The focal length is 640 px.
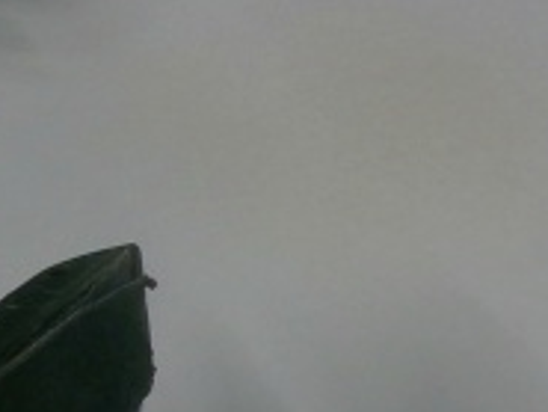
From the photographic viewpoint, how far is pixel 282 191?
21.1 cm

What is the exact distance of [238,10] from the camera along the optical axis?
0.31 m

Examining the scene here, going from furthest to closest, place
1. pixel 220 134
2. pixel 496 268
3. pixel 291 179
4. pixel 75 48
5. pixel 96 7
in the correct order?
pixel 96 7, pixel 75 48, pixel 220 134, pixel 291 179, pixel 496 268

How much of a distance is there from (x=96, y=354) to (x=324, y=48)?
0.22 metres

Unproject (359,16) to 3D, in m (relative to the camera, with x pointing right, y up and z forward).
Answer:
(0.041, 0.087, 0.299)

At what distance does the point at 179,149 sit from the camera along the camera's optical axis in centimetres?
23.2

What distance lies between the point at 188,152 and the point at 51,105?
6.2 centimetres

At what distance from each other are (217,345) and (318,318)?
2.7cm

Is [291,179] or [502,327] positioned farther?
[291,179]

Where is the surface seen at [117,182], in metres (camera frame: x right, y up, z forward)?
(-0.049, 0.007, 0.221)

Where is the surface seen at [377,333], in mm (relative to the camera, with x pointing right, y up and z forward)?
(27, -33, 165)

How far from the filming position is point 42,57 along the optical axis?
0.29 meters

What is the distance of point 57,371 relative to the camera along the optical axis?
7.2 centimetres

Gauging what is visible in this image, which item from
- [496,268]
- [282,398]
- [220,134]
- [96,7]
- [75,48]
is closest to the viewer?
[282,398]

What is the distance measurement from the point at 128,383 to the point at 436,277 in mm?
112

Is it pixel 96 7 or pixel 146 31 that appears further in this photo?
pixel 96 7

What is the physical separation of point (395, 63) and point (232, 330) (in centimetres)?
14.5

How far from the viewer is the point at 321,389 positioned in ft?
0.51

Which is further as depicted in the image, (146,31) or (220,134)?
(146,31)

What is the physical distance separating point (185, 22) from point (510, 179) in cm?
16.8

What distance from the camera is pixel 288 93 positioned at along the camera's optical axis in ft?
0.83

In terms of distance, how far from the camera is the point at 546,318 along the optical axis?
16.2 centimetres

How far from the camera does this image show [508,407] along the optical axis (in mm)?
145
